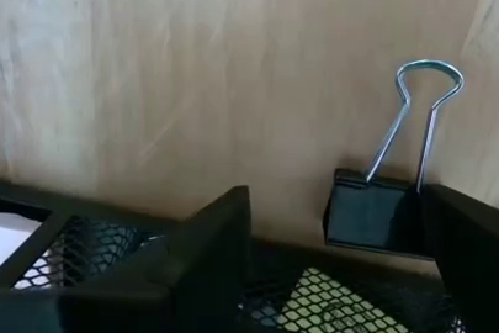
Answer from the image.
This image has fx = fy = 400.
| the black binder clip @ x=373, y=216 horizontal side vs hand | right |
